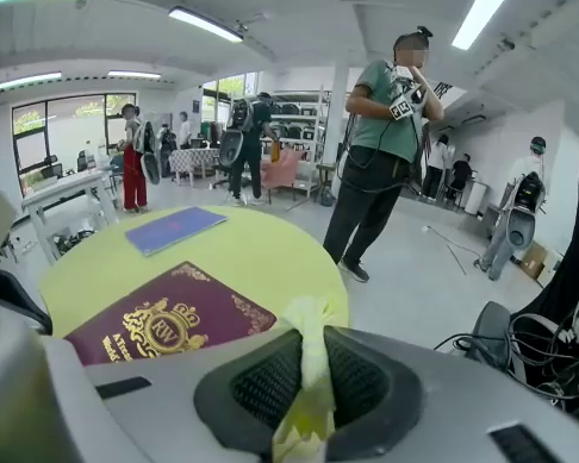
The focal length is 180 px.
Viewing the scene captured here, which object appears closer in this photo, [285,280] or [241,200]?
[285,280]

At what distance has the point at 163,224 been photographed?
40.1cm

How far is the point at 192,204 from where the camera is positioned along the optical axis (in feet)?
9.482

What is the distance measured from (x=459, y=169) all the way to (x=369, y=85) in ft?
13.753

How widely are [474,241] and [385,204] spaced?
3043mm

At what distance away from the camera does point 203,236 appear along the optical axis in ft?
1.219

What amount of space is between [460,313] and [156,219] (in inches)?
78.29

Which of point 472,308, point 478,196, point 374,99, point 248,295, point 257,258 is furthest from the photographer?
point 478,196

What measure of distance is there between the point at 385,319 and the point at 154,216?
1377 mm

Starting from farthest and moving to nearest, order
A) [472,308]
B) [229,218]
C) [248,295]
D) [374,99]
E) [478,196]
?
[478,196] → [472,308] → [374,99] → [229,218] → [248,295]

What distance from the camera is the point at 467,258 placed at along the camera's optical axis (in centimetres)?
176.3

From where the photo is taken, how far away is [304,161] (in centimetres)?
330.0

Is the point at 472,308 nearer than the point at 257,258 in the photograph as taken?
No

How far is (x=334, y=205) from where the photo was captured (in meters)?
3.133

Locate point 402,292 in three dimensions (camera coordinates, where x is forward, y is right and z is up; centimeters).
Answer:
(129.7, 94.2, -51.5)

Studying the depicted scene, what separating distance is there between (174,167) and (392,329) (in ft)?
15.393

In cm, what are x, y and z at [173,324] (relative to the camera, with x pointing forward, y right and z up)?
(14.2, -10.9, -8.4)

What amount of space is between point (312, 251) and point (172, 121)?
22.833 ft

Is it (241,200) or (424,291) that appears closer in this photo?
(424,291)

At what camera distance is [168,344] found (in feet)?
0.408

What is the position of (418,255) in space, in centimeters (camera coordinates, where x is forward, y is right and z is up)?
(181.1, 152.9, -27.8)

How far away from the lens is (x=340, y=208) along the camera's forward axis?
1062 millimetres

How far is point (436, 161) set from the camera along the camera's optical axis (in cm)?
329.4
